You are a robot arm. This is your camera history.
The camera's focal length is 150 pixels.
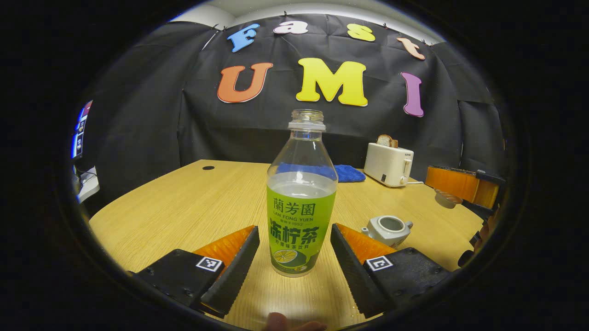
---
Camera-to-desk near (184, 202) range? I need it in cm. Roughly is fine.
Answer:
27 centimeters
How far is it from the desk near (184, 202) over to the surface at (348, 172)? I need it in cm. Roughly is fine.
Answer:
55 centimeters
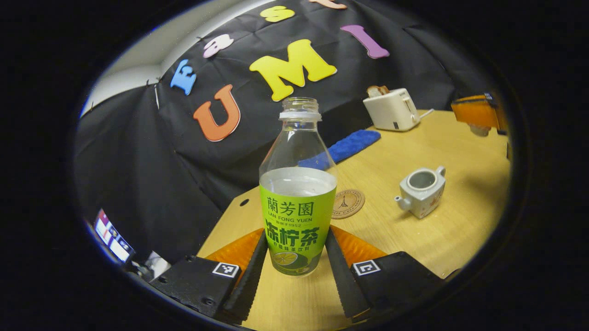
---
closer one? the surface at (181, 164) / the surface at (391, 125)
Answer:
the surface at (391, 125)
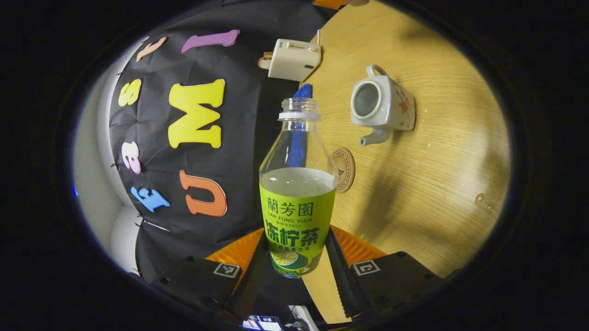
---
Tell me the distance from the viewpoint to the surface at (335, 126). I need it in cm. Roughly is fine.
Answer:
31 centimeters
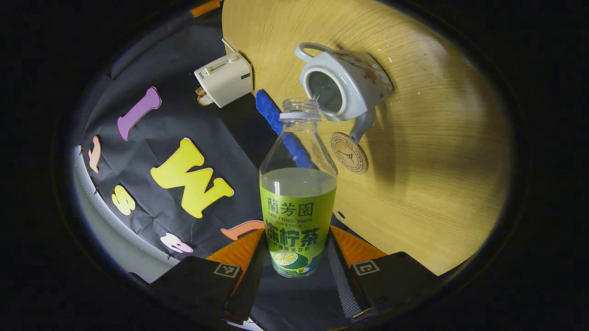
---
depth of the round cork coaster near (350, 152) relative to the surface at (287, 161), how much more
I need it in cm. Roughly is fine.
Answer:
17 centimeters
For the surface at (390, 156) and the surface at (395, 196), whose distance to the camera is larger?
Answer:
the surface at (395, 196)
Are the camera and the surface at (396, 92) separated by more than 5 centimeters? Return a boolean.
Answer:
true
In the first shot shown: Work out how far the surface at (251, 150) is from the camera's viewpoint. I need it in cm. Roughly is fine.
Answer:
68 centimeters
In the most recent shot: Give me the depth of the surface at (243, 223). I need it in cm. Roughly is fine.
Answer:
66 centimeters
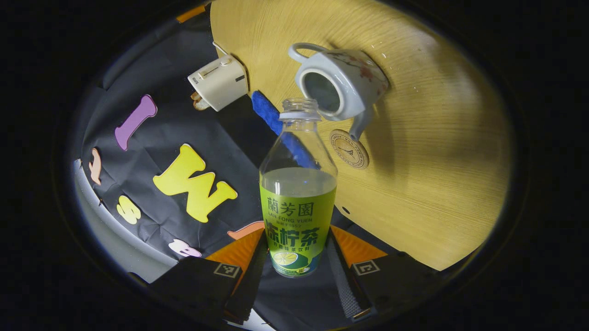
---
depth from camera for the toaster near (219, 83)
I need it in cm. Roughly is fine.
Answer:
29 centimeters
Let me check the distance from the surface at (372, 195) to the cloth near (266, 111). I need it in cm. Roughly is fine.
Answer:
42 centimeters
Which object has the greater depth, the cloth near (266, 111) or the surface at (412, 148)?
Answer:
the cloth near (266, 111)
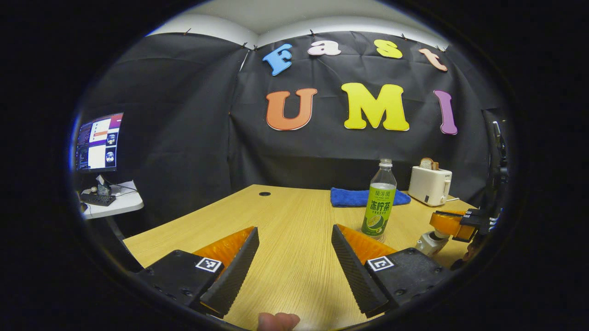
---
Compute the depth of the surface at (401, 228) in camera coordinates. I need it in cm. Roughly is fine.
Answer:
28 centimeters
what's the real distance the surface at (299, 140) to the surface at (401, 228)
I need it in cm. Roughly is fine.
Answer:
61 centimeters
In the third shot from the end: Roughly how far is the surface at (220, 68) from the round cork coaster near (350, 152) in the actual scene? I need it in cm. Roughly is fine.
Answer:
41 centimeters
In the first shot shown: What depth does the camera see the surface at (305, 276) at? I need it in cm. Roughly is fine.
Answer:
13 centimeters
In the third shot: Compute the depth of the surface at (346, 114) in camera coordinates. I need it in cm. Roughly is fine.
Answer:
27 centimeters
